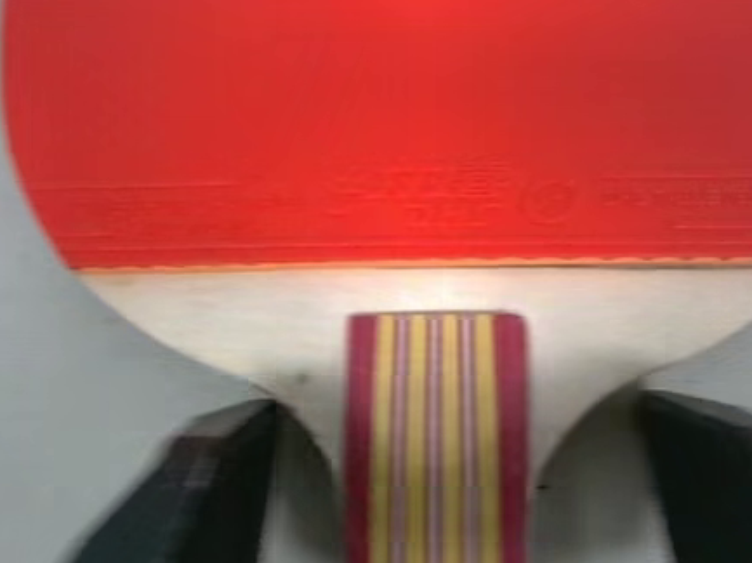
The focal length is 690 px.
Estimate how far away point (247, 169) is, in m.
0.104
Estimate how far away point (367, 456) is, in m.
0.092
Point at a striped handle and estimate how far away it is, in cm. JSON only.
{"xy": [435, 442], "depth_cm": 9.1}
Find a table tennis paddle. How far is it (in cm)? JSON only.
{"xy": [440, 143], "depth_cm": 10.3}
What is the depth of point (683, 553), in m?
0.084
